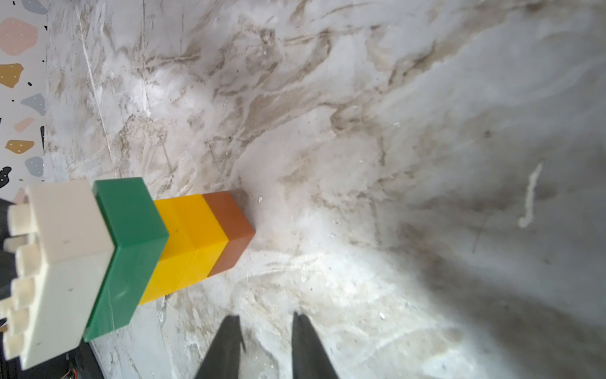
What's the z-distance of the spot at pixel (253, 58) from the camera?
~154 millimeters
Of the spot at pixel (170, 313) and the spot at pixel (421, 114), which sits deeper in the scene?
the spot at pixel (170, 313)
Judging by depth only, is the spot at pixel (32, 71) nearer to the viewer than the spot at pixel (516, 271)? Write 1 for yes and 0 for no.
0
